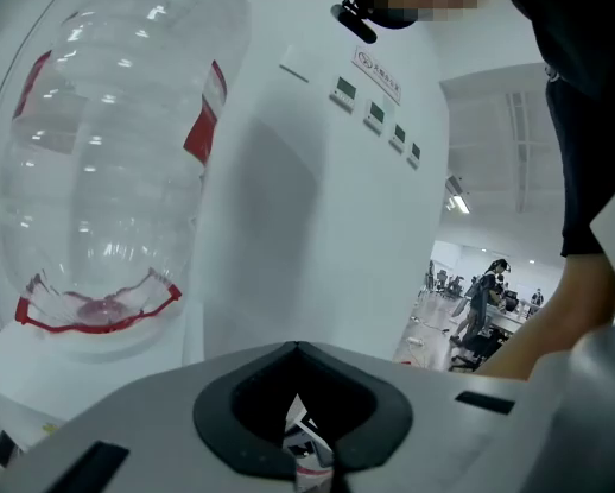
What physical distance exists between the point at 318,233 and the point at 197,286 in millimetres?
316

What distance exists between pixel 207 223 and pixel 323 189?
0.291 m

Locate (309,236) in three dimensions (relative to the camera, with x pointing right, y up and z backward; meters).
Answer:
(0.005, 0.024, -0.454)

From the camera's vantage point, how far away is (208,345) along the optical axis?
1.164 feet

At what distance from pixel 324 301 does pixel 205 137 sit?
18.87 inches

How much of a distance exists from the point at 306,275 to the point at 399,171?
0.512m

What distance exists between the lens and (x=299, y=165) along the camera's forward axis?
16.15 inches

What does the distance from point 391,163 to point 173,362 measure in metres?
0.753

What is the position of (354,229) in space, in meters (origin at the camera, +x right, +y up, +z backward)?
(0.140, 0.050, -0.529)

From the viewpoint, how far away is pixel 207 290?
343 mm

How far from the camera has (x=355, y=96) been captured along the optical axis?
458mm

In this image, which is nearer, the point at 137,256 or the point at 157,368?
the point at 157,368

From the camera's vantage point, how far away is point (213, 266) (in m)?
0.344

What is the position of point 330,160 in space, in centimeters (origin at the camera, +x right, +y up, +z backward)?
(6.2, 22.7, -45.1)

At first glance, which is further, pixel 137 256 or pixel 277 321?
pixel 277 321

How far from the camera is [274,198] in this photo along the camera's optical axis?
0.393 m

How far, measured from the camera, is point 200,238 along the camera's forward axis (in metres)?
0.324

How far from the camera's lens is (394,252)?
2.159 ft

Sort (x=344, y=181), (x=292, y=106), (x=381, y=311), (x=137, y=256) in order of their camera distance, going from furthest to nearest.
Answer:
(x=381, y=311)
(x=344, y=181)
(x=292, y=106)
(x=137, y=256)

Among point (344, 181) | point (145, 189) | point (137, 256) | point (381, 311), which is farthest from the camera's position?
point (381, 311)

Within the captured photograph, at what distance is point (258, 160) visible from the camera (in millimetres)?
360

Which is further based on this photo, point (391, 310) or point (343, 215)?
point (391, 310)

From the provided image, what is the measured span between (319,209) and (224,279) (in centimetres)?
28.6
